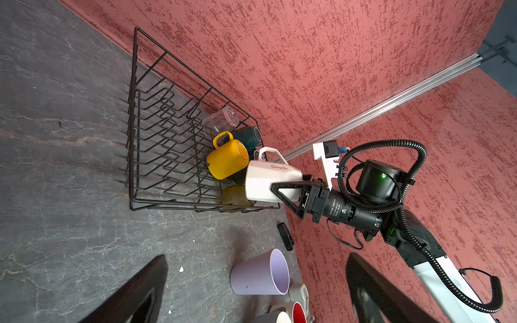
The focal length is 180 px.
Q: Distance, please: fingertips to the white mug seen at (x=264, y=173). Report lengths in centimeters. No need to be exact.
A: 28 cm
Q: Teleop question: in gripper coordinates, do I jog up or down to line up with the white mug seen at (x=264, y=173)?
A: down
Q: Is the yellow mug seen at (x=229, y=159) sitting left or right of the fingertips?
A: left
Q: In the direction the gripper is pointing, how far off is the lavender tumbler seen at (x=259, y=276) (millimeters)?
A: 192 mm
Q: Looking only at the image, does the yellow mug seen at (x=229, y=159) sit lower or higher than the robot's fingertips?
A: higher
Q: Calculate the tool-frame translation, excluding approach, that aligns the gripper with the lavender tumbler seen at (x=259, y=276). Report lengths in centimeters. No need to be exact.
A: right by 1 cm, down by 31 cm
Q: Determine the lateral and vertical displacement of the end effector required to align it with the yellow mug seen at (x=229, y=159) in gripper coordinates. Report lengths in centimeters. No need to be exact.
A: left by 7 cm, down by 13 cm
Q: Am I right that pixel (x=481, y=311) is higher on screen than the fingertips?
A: no
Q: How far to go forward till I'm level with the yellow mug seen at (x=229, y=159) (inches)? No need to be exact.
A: 15 in
